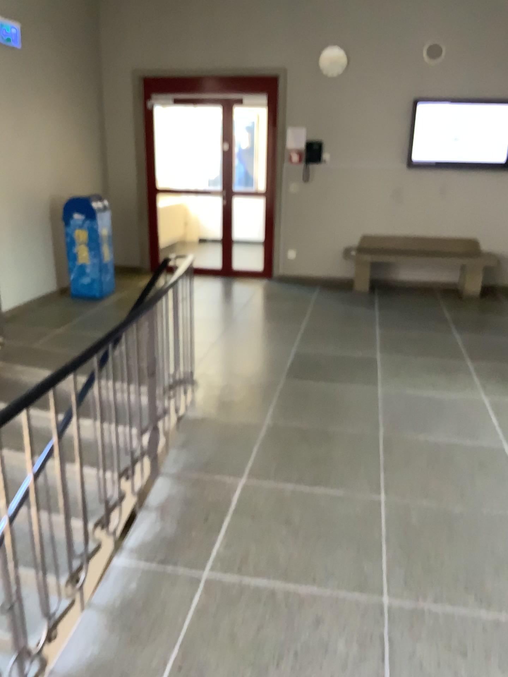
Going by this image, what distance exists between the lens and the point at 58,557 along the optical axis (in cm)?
305

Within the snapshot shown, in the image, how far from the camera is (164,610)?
6.72ft

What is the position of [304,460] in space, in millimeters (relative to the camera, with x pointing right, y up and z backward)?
(276, -695, -3074)

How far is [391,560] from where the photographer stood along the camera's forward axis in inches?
91.3

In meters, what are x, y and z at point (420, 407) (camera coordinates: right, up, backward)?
(1.09, -0.50, -3.72)

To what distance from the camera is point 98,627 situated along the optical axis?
1.98 meters

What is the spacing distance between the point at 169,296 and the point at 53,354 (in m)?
1.41

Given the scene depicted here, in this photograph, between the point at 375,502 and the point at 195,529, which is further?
the point at 375,502

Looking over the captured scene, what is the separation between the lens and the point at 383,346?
4758mm

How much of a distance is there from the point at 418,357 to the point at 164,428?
84.6 inches

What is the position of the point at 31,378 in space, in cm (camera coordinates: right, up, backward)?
(-161, -34, -417)

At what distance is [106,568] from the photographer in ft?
7.40

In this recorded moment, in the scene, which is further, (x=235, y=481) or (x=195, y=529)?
(x=235, y=481)

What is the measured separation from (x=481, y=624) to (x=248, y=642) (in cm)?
83

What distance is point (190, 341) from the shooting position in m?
3.83

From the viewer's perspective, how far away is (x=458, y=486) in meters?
2.83

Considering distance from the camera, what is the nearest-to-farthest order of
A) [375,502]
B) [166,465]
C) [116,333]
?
[116,333], [375,502], [166,465]

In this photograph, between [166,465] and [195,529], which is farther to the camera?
[166,465]

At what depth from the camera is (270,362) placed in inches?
175

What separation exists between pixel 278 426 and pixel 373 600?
1.45 metres

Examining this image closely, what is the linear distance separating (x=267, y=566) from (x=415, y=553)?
2.05ft

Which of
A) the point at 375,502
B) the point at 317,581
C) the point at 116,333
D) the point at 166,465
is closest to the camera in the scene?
the point at 317,581

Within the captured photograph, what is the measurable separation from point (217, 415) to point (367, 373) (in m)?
1.28
